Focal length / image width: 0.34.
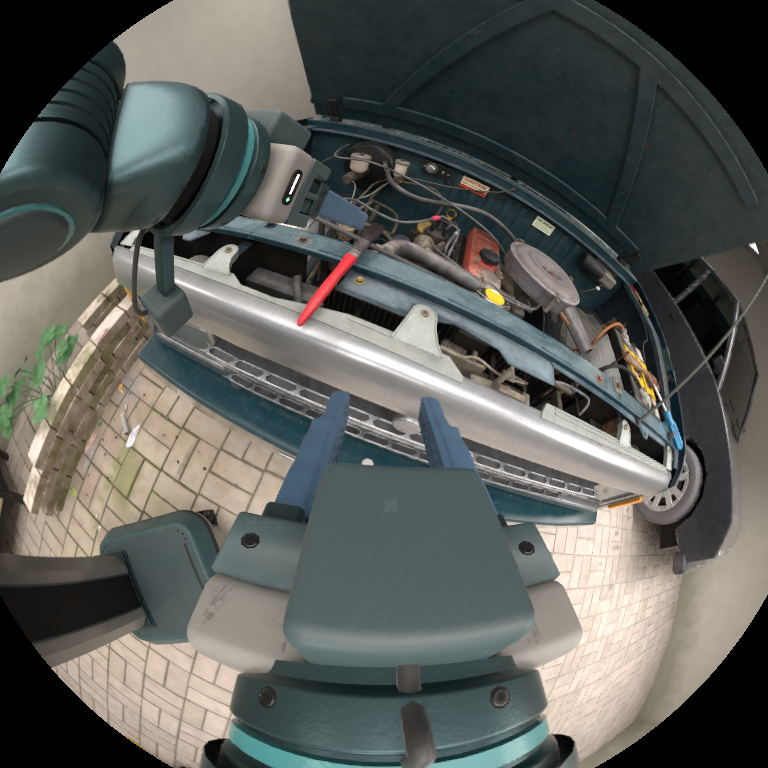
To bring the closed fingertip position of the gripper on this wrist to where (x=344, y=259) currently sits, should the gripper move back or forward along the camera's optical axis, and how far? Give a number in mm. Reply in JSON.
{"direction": "forward", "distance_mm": 158}

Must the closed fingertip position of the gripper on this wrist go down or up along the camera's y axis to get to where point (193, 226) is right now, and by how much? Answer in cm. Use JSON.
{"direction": "up", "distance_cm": 8.0}

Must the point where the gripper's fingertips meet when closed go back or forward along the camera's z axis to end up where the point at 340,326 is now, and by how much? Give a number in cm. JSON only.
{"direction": "forward", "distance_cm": 14.5}

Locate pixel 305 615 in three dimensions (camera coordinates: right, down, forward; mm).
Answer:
(-9, 26, 20)

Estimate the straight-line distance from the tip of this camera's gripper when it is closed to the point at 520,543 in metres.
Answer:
0.124

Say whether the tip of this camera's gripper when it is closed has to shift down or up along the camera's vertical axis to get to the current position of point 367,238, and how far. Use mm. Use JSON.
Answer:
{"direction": "up", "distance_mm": 225}

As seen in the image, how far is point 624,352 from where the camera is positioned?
0.492 m

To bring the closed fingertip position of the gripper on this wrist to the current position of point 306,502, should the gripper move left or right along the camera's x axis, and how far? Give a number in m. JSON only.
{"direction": "left", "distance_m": 0.025}

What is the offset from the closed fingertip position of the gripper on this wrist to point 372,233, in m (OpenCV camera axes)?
(-0.017, -0.237, 0.179)

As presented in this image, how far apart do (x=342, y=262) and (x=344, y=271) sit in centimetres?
1.4

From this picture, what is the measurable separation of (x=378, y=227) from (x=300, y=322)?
19.7 cm

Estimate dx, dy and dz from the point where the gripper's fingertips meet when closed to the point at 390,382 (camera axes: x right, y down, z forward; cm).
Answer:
(0.7, -1.6, 15.0)

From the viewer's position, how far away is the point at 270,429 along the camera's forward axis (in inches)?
21.45

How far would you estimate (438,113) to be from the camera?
539 millimetres

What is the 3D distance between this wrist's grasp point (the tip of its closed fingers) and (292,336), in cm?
18.9

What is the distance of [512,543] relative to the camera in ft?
0.173

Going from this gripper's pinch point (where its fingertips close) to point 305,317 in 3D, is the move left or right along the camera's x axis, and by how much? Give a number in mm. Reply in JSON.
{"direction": "left", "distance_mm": 94}

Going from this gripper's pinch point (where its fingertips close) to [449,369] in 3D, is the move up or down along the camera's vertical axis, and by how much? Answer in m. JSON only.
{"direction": "up", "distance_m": 0.032}

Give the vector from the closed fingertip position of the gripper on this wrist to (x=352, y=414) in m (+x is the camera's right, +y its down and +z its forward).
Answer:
(-0.047, 0.031, 0.222)
